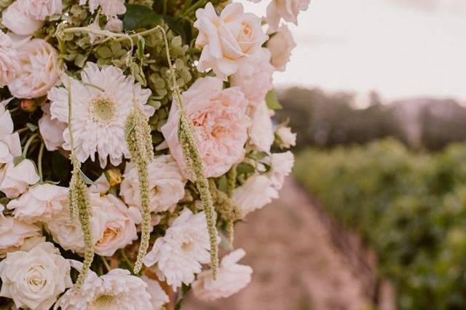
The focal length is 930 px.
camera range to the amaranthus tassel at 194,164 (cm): 89
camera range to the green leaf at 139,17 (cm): 100
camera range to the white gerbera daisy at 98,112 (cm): 95
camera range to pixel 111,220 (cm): 97
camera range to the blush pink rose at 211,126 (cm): 97
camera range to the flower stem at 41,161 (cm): 100
